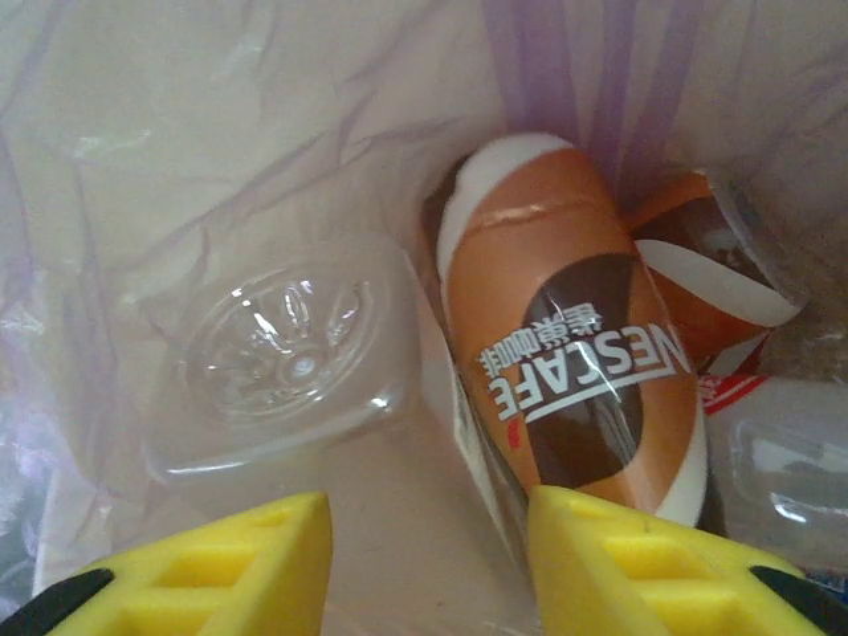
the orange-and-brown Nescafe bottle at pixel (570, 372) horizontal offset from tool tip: right by 0.032 meters
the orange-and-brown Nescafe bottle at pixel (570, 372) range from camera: 0.119 meters
